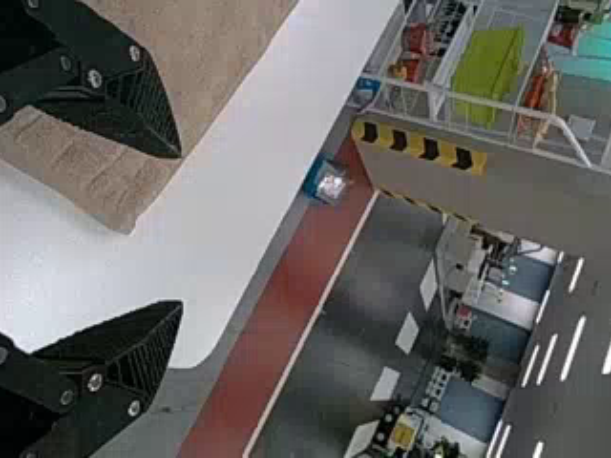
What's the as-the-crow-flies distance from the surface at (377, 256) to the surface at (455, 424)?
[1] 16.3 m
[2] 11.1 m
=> 2
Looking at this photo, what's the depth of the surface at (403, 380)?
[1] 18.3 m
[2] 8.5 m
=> 2
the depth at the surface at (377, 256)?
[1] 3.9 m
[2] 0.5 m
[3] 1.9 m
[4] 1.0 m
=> 1
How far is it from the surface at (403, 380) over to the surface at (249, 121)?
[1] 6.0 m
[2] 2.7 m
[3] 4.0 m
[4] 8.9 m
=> 4
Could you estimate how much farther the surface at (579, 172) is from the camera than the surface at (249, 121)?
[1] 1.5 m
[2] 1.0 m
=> 1
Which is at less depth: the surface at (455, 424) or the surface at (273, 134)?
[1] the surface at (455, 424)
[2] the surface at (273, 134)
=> 2
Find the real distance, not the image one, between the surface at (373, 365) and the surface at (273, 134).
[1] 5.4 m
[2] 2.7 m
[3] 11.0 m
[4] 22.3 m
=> 1
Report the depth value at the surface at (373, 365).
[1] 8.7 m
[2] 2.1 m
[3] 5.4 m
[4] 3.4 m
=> 3
